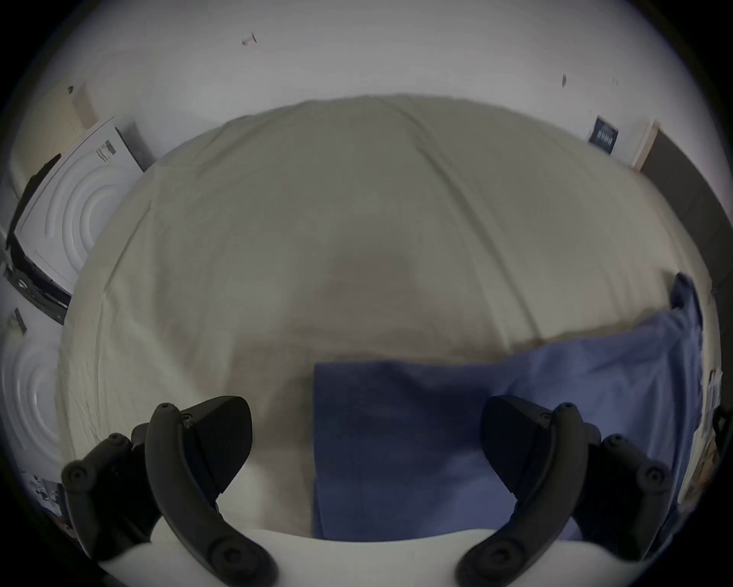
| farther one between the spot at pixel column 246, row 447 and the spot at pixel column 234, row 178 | The spot at pixel column 234, row 178. |
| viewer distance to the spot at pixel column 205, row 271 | 12 cm. |
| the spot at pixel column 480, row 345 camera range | 9 cm. |
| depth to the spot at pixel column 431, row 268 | 11 cm. |
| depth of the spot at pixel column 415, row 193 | 13 cm. |
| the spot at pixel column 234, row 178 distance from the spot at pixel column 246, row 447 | 22 cm. |
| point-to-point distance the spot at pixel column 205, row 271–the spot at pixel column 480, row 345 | 17 cm. |
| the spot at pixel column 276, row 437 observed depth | 8 cm. |
